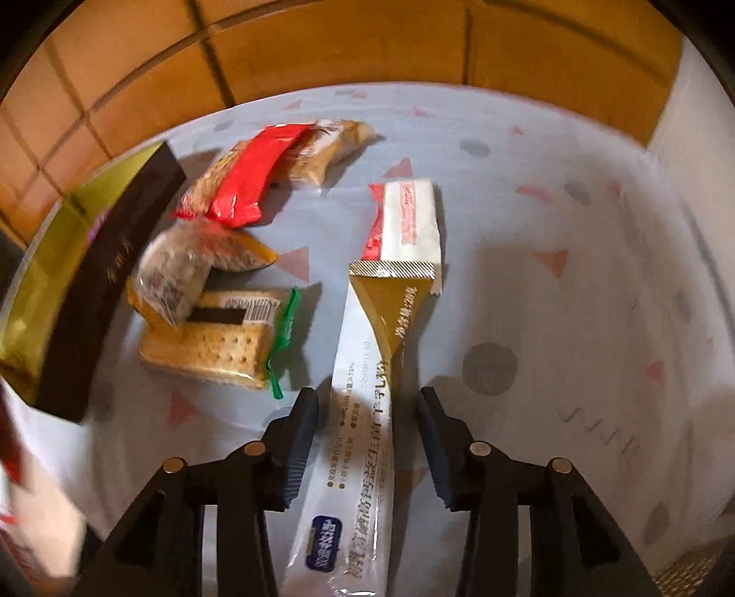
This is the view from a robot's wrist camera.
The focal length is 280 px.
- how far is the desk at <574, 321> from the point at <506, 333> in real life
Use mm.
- 50 millimetres.
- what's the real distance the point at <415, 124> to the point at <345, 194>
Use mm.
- 129 millimetres.
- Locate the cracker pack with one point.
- <212, 349>
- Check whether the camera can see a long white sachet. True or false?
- True.
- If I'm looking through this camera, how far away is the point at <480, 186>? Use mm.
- 183 millimetres.
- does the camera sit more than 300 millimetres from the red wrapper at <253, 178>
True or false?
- False.
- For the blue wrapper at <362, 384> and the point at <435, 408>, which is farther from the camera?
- I can't answer that: there isn't a blue wrapper in the photo.
